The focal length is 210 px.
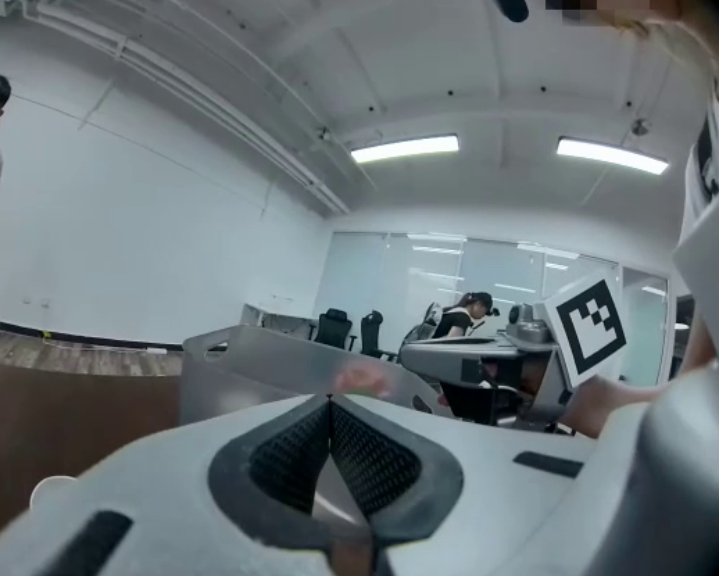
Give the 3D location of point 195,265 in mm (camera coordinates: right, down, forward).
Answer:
(-1881, -273, 1956)

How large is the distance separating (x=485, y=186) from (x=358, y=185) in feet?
6.832

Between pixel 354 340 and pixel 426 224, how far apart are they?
6.546 feet

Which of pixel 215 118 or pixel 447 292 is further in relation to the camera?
pixel 447 292

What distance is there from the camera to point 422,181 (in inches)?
123.84

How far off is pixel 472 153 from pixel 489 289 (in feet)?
6.326

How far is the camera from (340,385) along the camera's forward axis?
0.420 metres

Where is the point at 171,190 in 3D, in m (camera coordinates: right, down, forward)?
(-1.962, -1.082, 1.578)

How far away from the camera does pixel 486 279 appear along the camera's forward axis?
2.488 m

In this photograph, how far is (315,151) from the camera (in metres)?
3.015

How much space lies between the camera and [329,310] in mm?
3135

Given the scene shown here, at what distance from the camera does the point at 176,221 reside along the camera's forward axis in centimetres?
170.2

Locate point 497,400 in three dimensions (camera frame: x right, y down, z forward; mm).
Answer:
(110, 85, 140)

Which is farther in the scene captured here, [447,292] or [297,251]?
[297,251]

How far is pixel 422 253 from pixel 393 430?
119.97 inches

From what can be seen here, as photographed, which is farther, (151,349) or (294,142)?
(294,142)

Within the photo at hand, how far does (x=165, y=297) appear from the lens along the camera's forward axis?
1.703 meters

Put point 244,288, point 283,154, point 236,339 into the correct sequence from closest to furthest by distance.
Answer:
point 236,339, point 283,154, point 244,288

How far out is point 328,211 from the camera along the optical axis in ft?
12.639

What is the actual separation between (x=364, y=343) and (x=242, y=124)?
9.547 ft

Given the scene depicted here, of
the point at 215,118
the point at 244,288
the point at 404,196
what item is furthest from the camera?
the point at 404,196

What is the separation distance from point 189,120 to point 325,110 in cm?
183.0

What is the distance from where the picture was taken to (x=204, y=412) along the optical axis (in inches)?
6.48
